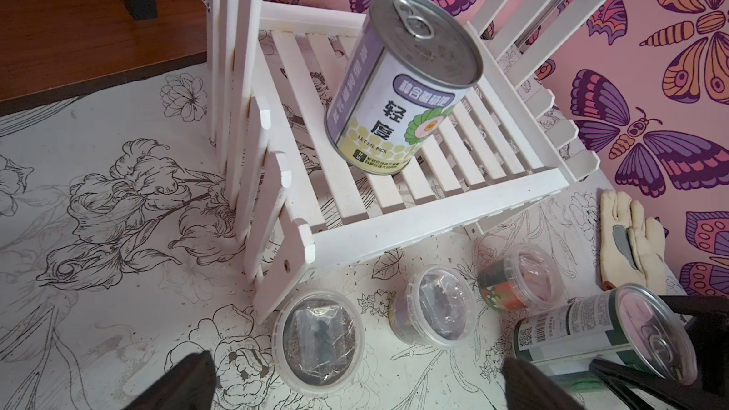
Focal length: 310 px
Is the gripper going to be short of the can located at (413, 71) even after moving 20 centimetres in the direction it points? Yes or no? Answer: no
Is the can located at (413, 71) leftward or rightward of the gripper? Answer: right
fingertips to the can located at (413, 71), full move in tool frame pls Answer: 2.8 centimetres right / 7.2 centimetres up / 10.4 centimetres forward
